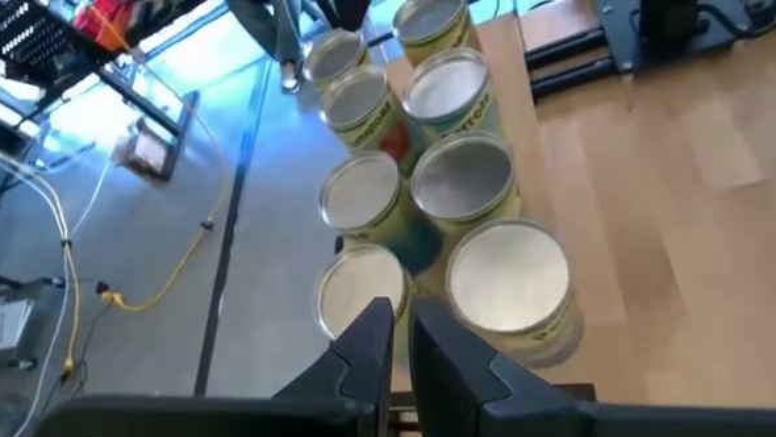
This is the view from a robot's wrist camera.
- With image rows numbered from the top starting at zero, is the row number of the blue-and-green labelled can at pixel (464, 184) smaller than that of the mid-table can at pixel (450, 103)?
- no
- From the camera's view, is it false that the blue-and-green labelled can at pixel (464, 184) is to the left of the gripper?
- yes
